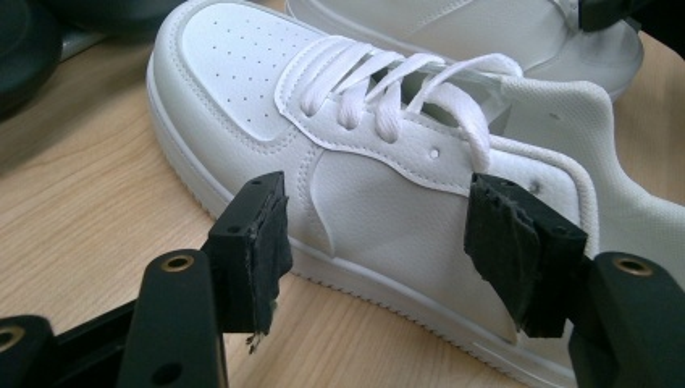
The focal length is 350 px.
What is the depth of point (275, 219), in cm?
8.7
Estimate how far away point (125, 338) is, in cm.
6.4
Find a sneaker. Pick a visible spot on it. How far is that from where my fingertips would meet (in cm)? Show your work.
Where the fingertips would meet: at (374, 200), depth ≈ 11.2 cm
Sneaker: at (281, 97), depth ≈ 13.7 cm
Ahead = object depth − fingertip depth = 13.7 − 11.2 = 2.5 cm
Right of the fingertips ≈ -3.4 cm
Down from the fingertips ≈ -4.0 cm
Straight-line distance = √(ahead² + right² + down²) = √(2.5² + (-3.4)² + (-4.0)²) = 5.8 cm
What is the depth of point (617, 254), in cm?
6.7
